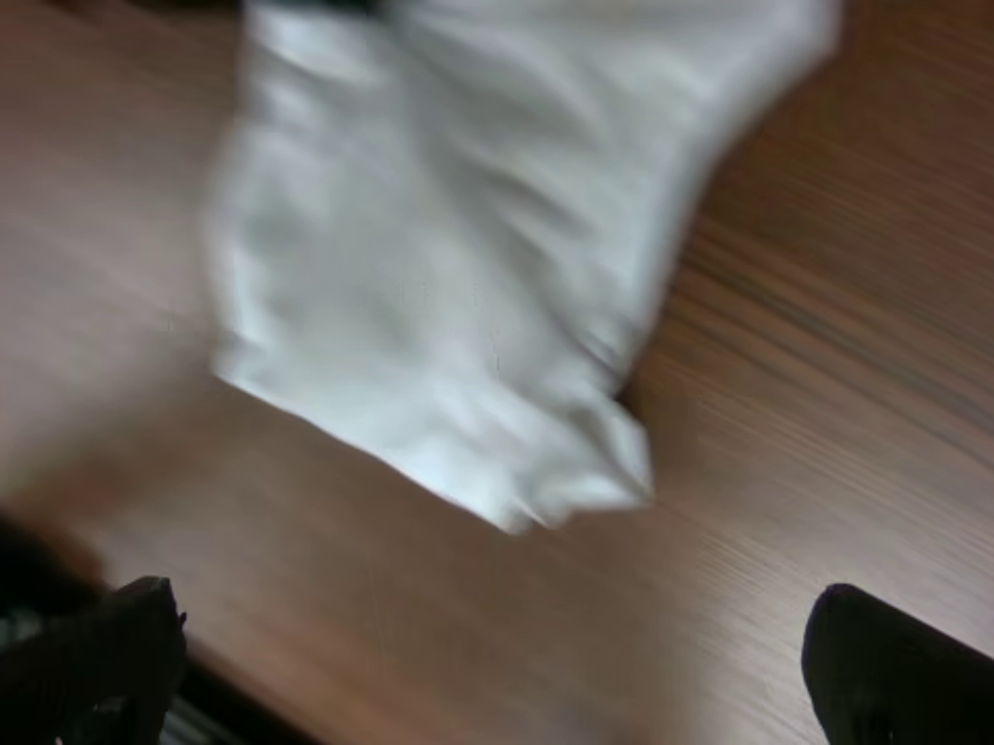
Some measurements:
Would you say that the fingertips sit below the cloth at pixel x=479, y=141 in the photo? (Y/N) Y.
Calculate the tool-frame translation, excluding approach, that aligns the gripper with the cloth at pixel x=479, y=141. The gripper should go 0.006m left and 0.045m up.
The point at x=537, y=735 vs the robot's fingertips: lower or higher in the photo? The point at x=537, y=735 is lower in the photo.
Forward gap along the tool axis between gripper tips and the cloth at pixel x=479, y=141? 0.188m or so.
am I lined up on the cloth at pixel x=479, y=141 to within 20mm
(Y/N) N.
